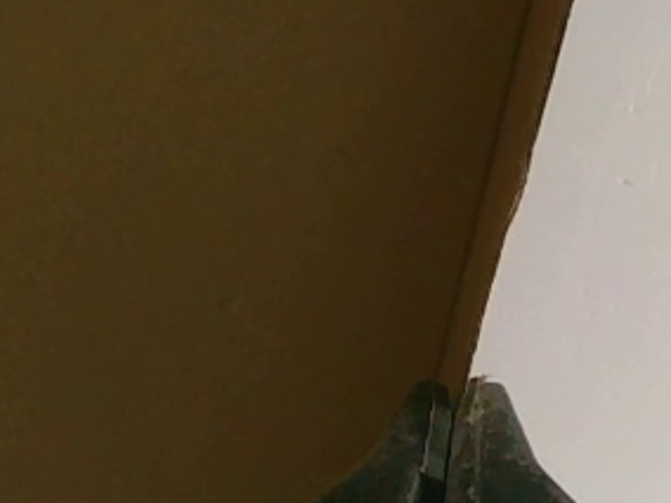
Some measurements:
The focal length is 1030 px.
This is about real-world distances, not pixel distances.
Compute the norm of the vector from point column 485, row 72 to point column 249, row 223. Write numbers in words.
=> two inches
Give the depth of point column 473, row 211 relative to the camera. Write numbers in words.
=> seven inches
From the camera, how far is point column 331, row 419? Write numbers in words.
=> eight inches
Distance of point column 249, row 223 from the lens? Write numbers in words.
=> eight inches
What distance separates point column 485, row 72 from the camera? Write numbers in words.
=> seven inches
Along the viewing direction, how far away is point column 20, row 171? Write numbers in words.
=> eight inches
